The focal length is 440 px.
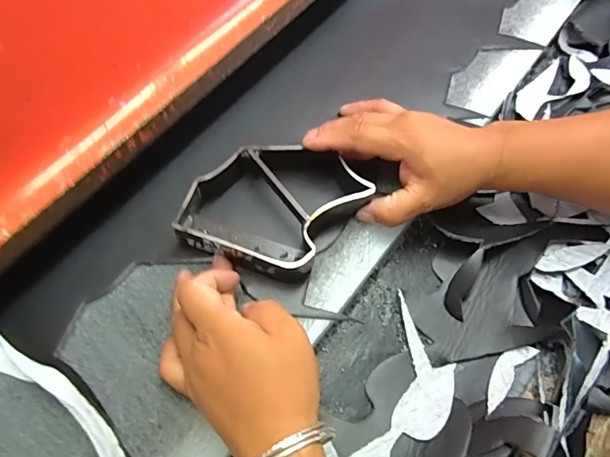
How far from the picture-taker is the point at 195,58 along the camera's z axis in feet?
1.137

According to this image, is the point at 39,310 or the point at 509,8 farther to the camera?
the point at 509,8

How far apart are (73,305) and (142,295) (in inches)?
2.02

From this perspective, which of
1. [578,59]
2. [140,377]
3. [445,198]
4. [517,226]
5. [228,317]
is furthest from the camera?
[578,59]

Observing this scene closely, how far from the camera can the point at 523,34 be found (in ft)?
1.537

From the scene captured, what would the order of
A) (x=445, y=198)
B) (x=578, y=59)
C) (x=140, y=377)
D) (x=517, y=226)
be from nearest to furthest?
(x=140, y=377)
(x=445, y=198)
(x=517, y=226)
(x=578, y=59)

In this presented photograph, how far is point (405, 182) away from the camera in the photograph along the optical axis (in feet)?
1.160

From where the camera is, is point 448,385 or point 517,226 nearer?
point 448,385

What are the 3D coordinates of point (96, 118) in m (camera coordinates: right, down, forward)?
(-0.151, -0.079, 0.314)

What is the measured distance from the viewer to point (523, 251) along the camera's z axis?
380 mm

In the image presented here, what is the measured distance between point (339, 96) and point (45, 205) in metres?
0.276

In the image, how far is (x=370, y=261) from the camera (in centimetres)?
35.5

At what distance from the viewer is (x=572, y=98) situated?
0.454m

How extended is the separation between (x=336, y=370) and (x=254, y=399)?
0.121 m

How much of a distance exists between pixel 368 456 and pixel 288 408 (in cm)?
10.7

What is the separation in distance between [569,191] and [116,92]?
34.7 centimetres

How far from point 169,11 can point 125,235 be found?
17.4 centimetres

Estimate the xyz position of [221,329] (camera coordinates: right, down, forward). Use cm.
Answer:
(-5.0, 6.1, 26.2)

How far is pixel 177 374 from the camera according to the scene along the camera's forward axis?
295 millimetres

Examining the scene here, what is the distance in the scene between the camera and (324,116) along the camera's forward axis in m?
0.422

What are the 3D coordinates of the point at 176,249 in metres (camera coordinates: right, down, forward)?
(-0.103, 0.017, 0.352)

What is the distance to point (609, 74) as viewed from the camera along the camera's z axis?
0.447m

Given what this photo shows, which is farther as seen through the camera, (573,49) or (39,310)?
(573,49)
